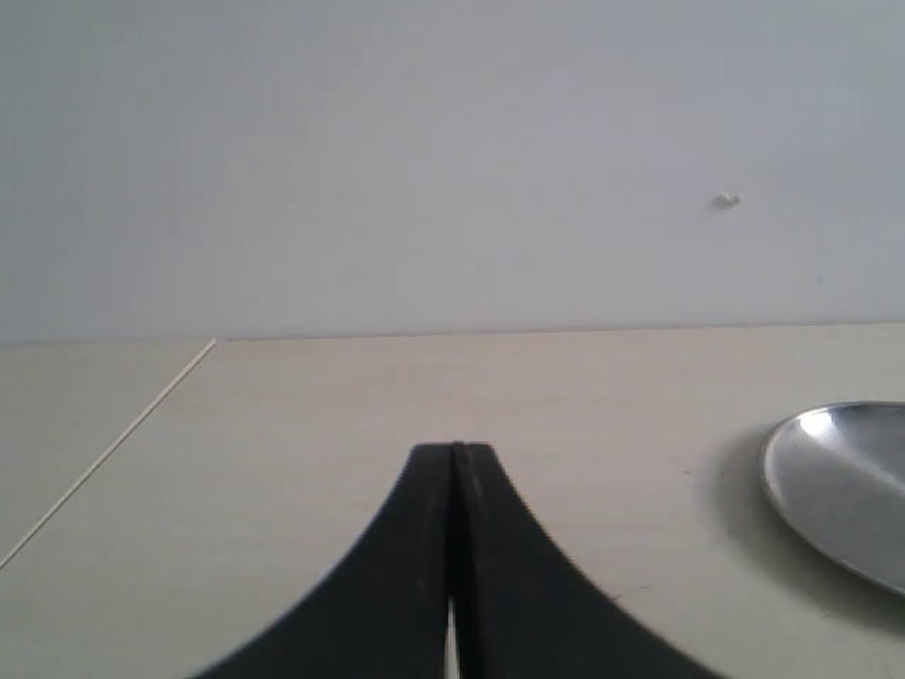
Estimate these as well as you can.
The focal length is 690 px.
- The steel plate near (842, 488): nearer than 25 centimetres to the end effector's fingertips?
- no
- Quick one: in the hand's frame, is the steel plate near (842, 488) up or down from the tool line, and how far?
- 18.9 centimetres down
